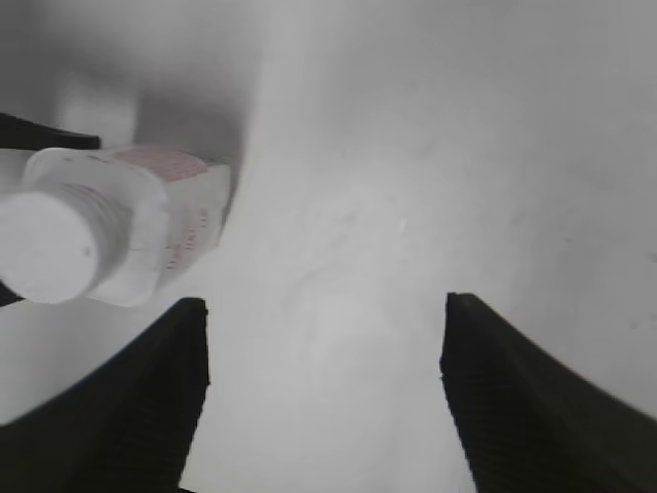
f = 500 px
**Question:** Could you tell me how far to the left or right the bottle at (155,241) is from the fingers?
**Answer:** Left by 6.4 cm

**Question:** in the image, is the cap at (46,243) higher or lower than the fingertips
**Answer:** Higher

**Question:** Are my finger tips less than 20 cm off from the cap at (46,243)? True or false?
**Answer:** True

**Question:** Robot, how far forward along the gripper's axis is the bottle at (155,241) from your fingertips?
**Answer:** Around 7.6 cm

